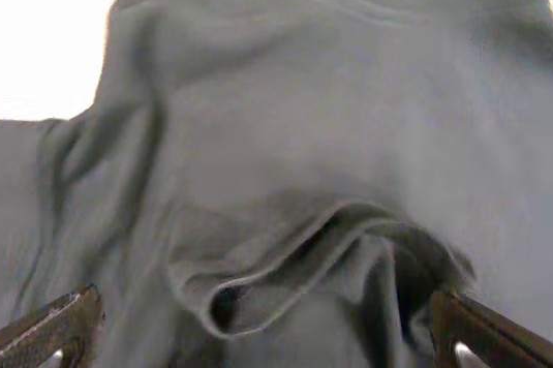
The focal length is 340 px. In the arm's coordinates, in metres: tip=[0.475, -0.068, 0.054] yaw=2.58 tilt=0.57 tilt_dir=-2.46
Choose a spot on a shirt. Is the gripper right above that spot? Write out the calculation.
Shirt: pixel (299, 265)
Going straight down, the gripper lands at: (240, 266)
Error right in the picture ~ 0.027 m
Error up in the picture ~ 0.000 m
Picture right, in the arm's axes = (cos(yaw), sin(yaw)) = (cos(2.58), sin(2.58)) = (-0.846, 0.533)
Picture up, in the arm's axes = (-sin(yaw), cos(yaw)) = (-0.533, -0.846)
Move = error right * picture right + error up * picture up = 0.027 * (-0.846, 0.533) + 0.000 * (-0.533, -0.846) = (-0.023, 0.014) m
Goal = tip + move = (0.475, -0.068) + (-0.023, 0.014) = (0.452, -0.054) m
Length of the move = sqrt((-0.023)**2 + 0.014**2) = 0.027 m
Lined up (within 0.02 m)? 0.027 >= 0.02, so no
